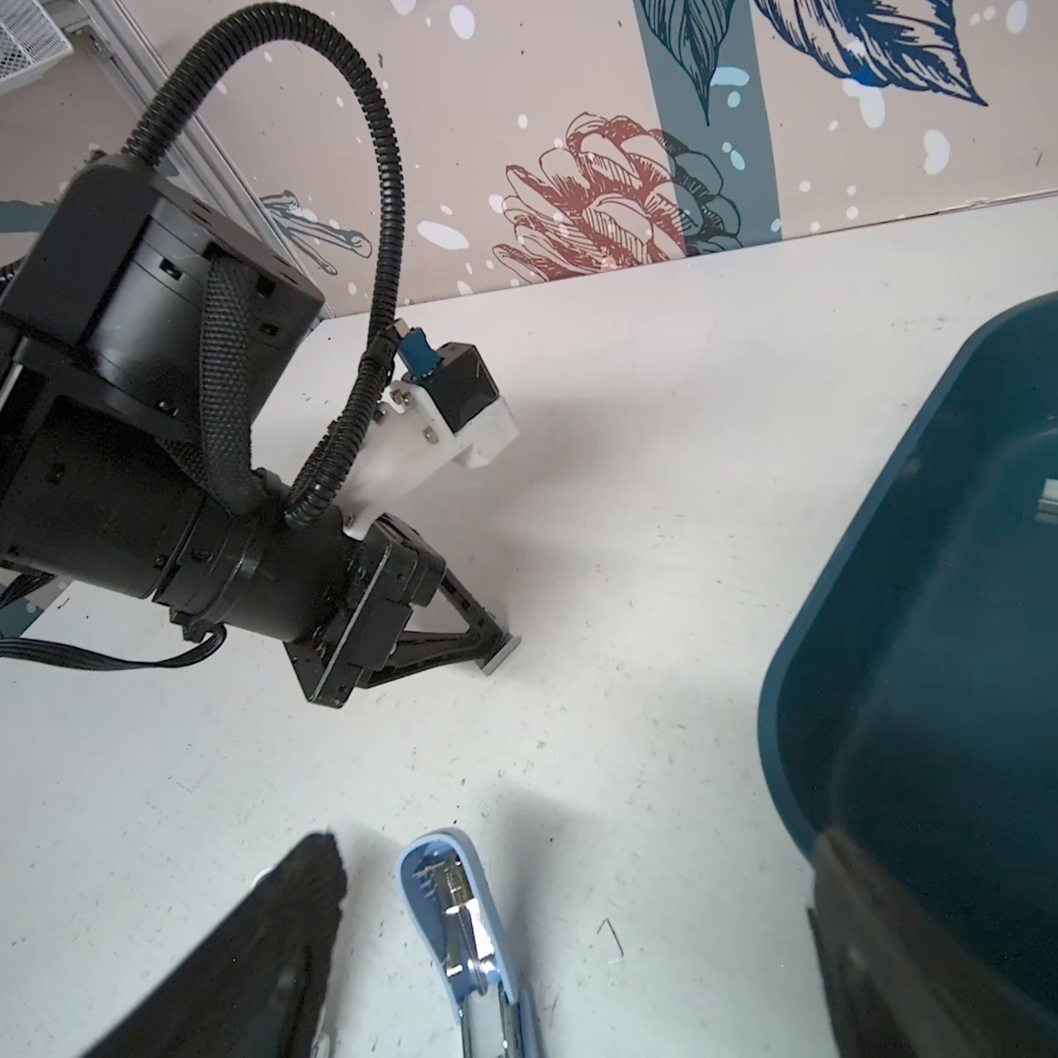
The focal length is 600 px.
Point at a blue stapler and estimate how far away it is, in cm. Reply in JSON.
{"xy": [456, 924], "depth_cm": 21.2}
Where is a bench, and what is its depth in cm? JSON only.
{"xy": [647, 459], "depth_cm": 37.3}
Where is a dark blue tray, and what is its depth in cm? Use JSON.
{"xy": [923, 567], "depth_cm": 24.8}
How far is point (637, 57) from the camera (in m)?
0.471
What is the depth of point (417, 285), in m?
0.734
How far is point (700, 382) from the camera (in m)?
0.400
